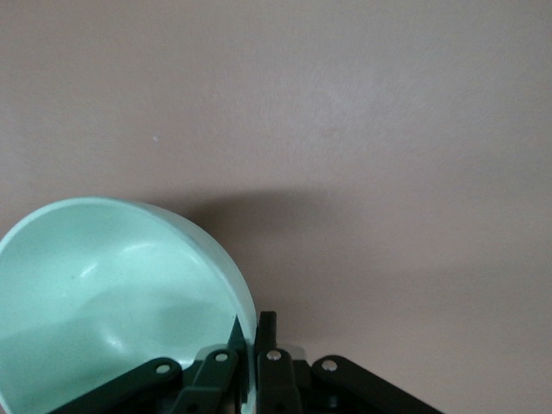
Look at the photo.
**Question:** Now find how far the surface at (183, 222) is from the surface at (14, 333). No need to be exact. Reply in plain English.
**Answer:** Around 9 cm.

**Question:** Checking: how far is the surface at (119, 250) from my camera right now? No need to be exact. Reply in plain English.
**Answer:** Its depth is about 18 cm.

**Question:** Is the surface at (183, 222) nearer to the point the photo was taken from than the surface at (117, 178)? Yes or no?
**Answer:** Yes.

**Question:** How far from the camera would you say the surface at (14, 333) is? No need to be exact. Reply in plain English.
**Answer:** Close to 15 cm.

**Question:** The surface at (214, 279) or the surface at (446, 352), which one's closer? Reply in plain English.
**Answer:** That would be the surface at (214, 279).

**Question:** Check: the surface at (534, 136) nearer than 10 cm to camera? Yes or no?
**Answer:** No.

